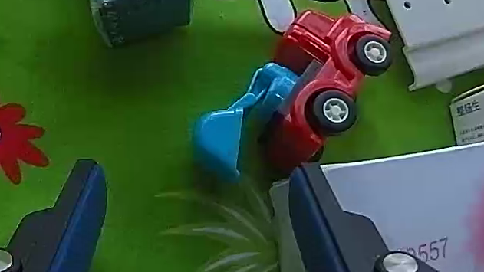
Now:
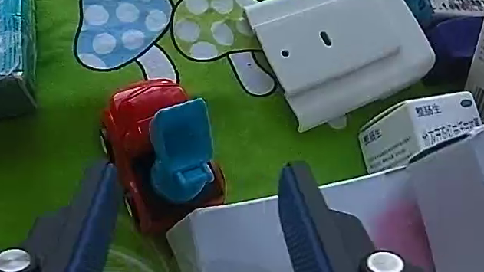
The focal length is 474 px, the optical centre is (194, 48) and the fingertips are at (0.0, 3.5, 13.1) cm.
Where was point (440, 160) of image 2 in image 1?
out of view
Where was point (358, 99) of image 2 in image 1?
[465, 65]
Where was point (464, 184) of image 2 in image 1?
out of view
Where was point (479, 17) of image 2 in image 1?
out of view
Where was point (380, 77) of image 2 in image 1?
out of view
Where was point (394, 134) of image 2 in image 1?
out of view
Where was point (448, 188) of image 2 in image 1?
out of view
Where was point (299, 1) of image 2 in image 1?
out of view
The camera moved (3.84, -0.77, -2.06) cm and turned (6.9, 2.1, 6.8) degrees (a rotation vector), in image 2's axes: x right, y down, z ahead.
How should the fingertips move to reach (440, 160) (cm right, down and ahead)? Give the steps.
Same point in image 1: out of view, so can't triangulate
Depth: about 13.7 cm
Right of the camera: about 8.0 cm
Down from the camera: about 3.7 cm
From the fingertips = (right, down, depth) - fingertips = (8.0, 3.7, 13.7) - (0.0, 3.5, 13.1) = (8.0, 0.2, 0.6) cm
Is that point where the fingertips would close? no
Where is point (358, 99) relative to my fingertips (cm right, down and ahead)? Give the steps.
Same point in image 1: (465, 65)
Lens distortion: too large to triangulate
Depth: about 20.0 cm
Right of the camera: about 7.2 cm
Down from the camera: about 2.3 cm
From the fingertips = (right, down, depth) - fingertips = (7.2, 2.3, 20.0) - (0.0, 3.5, 13.1) = (7.2, -1.2, 6.9) cm
Is that point where the fingertips would close? no
